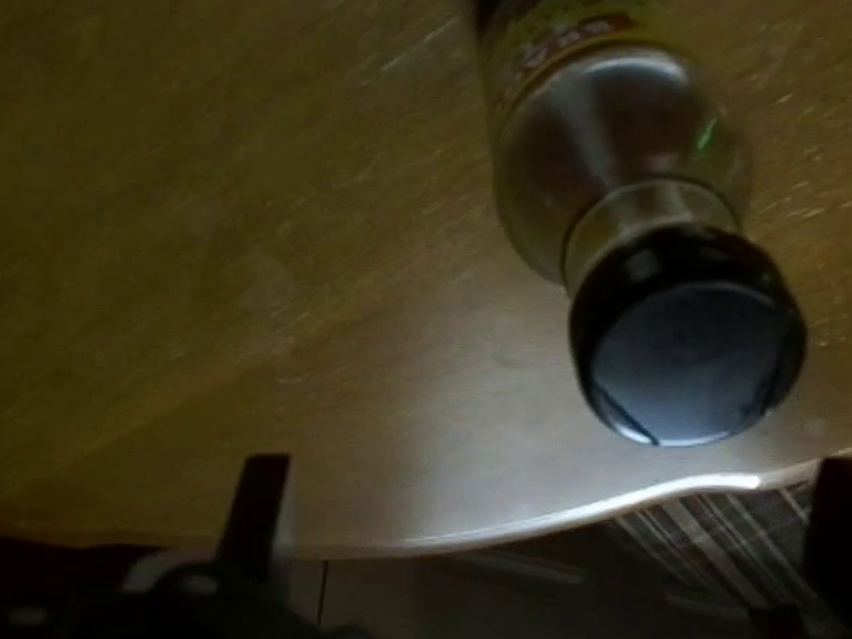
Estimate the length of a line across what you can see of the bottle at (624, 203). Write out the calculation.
True span ~ 5.7 cm
Edge pixels: (519, 254), (744, 147)
Span in the image = sqrt((744 - 519)**2 + (254 - 147)**2) = 249 px
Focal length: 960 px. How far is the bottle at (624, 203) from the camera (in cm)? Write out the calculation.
Distance from the camera = focal length * true span / span in the image = 960 * 5.7 / 249 = 22.0 cm
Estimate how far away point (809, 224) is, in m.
0.367
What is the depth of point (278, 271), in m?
0.397
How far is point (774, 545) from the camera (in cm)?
85.3
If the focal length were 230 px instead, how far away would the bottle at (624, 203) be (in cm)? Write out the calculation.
Distance from the camera = focal length * true span / span in the image = 230 * 5.7 / 249 = 5.3 cm
